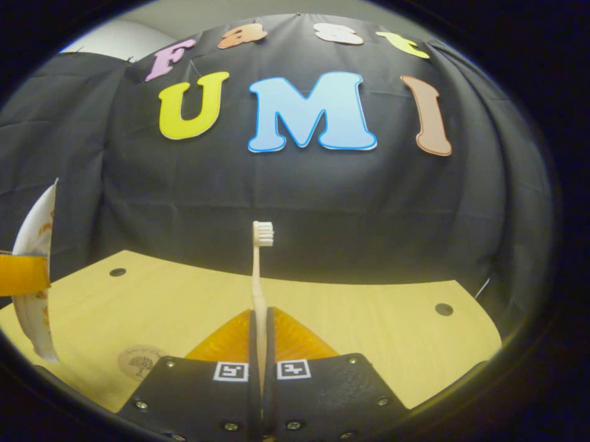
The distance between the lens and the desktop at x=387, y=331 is 27 centimeters.
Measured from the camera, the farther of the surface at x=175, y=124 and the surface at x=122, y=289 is the surface at x=175, y=124.
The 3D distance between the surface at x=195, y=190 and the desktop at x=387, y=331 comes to 68 centimeters.
